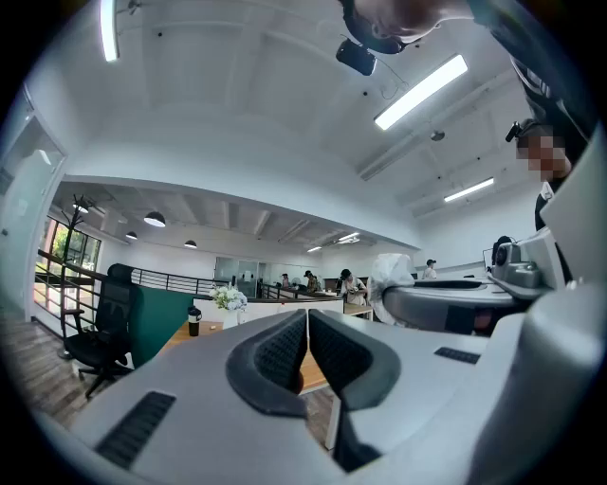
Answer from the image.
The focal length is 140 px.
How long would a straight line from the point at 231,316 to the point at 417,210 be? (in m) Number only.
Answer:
5.19
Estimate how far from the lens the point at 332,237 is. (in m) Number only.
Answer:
5.49
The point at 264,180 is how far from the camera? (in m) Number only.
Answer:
1.77
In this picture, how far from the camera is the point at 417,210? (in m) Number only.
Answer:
3.73
